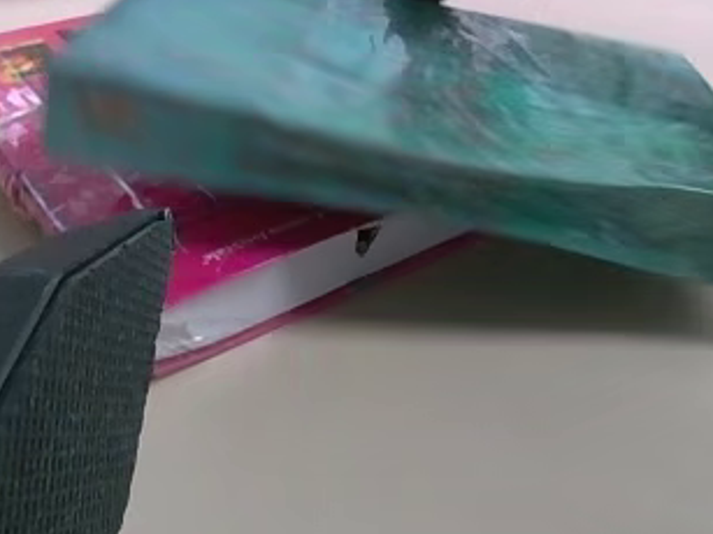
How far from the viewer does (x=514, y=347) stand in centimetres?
29.4

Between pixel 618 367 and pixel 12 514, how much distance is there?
0.802ft

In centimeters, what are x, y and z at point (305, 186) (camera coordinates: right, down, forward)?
(-1.5, -2.5, 28.2)

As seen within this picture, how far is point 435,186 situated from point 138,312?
192 millimetres

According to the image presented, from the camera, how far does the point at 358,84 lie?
0.309m

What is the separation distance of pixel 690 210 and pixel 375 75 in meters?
0.116

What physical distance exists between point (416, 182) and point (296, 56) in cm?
7.4

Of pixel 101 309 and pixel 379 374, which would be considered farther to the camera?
pixel 379 374

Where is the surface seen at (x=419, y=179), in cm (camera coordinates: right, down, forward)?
(1.9, -2.6, 27.7)

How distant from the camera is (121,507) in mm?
89

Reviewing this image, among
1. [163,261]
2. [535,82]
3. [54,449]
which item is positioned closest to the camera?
[54,449]

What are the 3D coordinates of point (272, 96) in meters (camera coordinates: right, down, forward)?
(-0.026, -0.054, 0.286)

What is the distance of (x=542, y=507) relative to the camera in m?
0.244

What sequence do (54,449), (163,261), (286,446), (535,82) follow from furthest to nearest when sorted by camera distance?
(535,82) → (286,446) → (163,261) → (54,449)

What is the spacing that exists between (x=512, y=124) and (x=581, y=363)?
81 mm

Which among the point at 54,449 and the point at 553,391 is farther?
the point at 553,391

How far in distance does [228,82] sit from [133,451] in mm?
211

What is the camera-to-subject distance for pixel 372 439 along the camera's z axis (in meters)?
0.263

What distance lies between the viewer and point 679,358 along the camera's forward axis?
29.1 cm

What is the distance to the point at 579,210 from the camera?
0.915ft

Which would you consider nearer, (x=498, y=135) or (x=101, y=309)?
(x=101, y=309)

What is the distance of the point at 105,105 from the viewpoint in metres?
0.279

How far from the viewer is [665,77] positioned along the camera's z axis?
0.367 m
